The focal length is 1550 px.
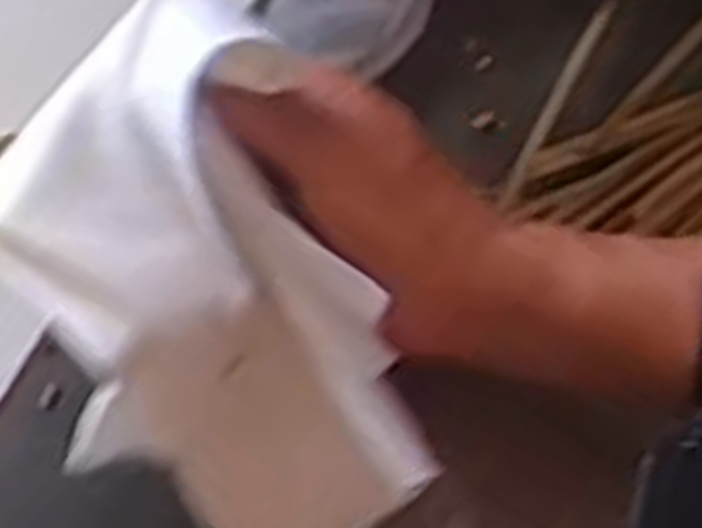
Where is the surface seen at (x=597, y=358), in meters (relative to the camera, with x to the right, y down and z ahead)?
(0.071, 0.027, 0.457)

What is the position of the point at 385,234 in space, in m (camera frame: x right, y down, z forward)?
(0.010, -0.009, 0.459)

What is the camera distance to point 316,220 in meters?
0.46

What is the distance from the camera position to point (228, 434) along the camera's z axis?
0.48m

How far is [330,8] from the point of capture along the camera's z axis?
1.02 metres

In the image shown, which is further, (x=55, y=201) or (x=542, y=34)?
(x=542, y=34)

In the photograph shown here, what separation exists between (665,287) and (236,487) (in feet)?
0.48

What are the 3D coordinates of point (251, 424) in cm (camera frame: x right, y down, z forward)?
(-3.1, 5.0, 48.0)

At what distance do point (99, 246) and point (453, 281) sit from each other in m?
0.11

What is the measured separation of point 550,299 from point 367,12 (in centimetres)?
58.5

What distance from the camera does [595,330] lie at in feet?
1.49

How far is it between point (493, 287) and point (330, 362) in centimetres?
5.6

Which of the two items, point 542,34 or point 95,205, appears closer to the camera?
point 95,205

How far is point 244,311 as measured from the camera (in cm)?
46.9

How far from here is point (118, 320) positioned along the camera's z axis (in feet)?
1.54

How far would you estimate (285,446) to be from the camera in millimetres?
481

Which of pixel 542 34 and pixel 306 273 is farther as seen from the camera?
pixel 542 34

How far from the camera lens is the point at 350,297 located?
467 mm

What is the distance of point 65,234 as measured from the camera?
0.47 meters

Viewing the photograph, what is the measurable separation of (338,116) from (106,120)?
70 mm

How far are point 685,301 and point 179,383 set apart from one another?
5.98 inches
